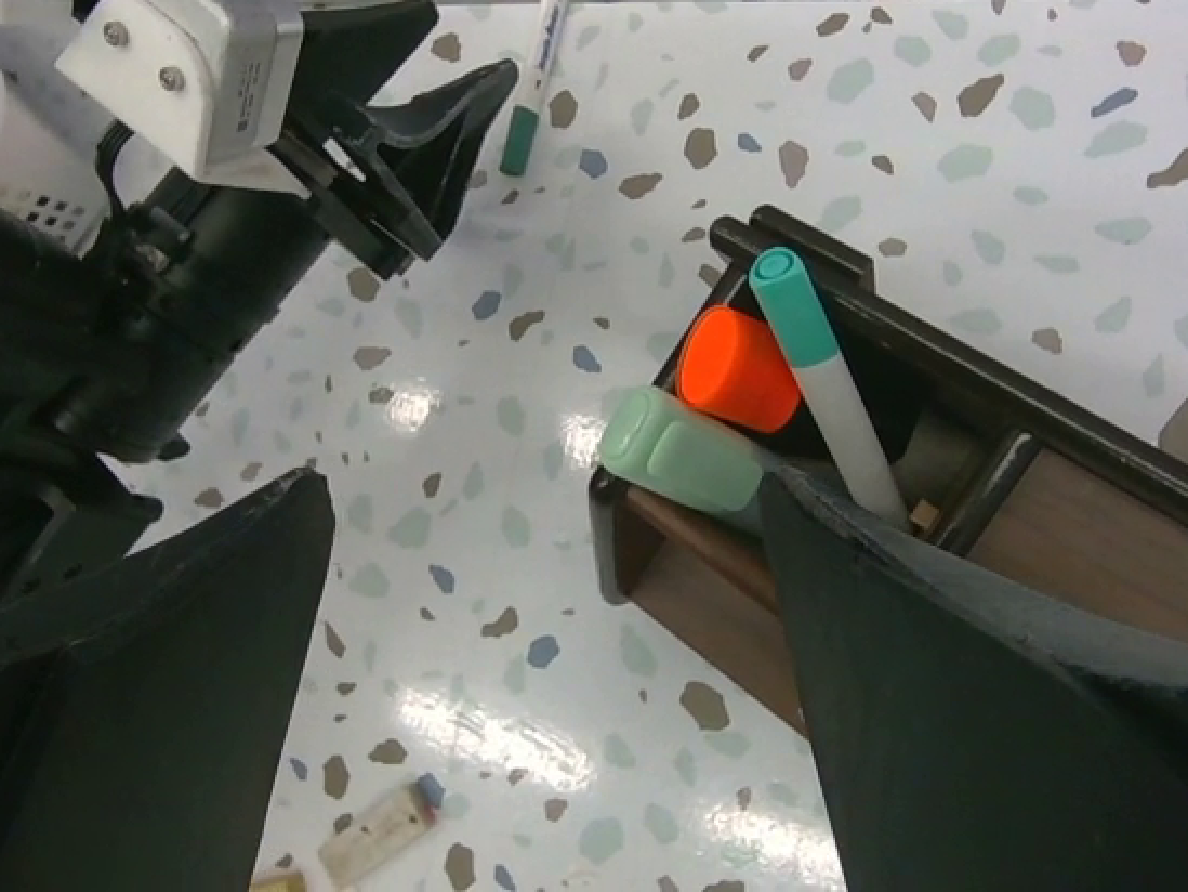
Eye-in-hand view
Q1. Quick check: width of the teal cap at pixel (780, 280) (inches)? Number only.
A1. 0.5

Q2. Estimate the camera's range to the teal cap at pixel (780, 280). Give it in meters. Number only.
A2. 0.190

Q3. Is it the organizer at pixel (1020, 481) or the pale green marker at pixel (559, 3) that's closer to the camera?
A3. organizer

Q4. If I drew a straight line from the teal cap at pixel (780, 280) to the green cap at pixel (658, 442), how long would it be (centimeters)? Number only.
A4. 4.6

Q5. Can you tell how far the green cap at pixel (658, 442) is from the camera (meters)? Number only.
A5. 0.201

